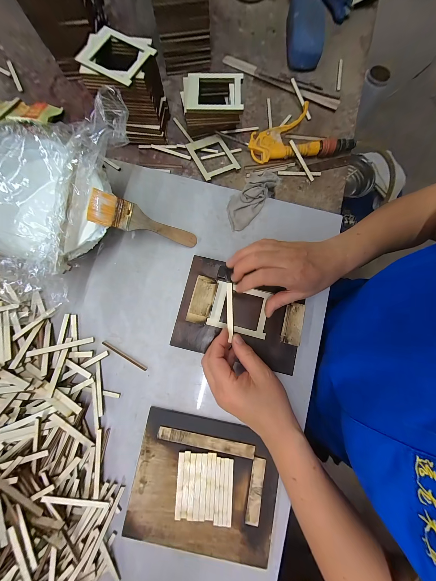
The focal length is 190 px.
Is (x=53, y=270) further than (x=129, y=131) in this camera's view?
No

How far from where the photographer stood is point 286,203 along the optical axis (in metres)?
0.331

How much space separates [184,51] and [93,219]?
0.401 metres

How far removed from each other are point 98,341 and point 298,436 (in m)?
0.301

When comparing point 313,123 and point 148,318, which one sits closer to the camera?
point 148,318

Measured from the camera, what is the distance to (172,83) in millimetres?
387

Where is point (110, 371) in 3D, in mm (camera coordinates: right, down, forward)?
(-164, 124, 286)

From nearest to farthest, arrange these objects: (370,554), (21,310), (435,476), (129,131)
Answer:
(435,476) → (370,554) → (21,310) → (129,131)

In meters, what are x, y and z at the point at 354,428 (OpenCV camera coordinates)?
(0.145, 0.146, 0.198)

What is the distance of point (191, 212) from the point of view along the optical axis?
32.8 cm

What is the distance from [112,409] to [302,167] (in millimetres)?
518

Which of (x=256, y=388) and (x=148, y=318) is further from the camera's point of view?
(x=148, y=318)

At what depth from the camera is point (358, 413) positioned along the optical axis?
7.75 inches

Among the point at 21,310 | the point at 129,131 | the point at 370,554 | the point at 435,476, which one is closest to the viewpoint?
the point at 435,476

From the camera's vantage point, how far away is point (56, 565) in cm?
23.3

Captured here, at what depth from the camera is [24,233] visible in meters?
0.267

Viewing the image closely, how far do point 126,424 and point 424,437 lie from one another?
1.102 ft

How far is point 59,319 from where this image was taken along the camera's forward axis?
0.296m

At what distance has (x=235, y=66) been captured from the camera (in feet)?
1.301

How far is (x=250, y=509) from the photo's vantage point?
25.0 centimetres

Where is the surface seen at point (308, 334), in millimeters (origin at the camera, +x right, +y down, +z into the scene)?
(139, 68, 289)

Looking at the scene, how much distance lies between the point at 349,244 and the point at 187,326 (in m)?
0.260

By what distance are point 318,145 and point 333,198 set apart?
0.324ft
